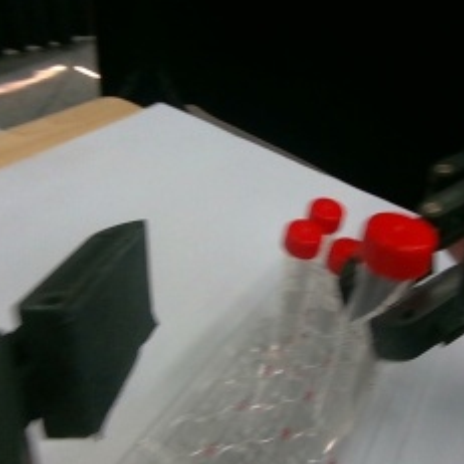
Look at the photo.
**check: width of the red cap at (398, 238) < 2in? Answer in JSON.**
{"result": true}

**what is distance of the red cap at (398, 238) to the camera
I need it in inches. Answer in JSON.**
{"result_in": 5.8}

